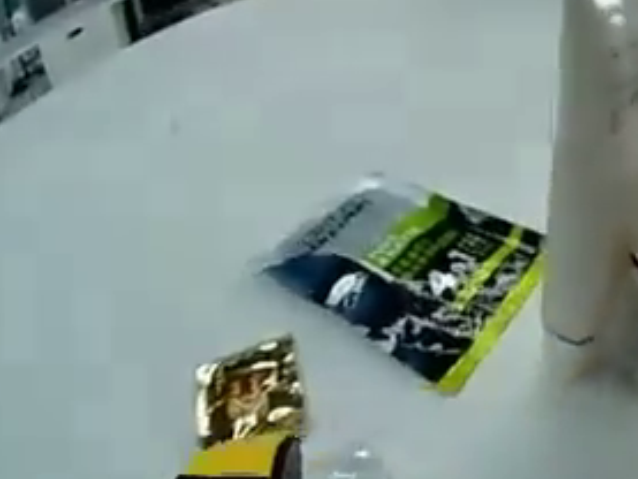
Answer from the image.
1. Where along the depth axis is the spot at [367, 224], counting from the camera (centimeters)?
Roughly 32.3 centimeters
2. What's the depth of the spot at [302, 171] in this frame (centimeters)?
Roughly 39.8 centimeters
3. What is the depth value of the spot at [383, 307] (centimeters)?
Roughly 26.9 centimeters
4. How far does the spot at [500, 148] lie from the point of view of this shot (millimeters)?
Roughly 353 millimeters
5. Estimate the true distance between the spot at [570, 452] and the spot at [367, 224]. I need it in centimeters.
Roughly 19.2 centimeters
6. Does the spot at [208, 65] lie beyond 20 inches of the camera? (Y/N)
Y
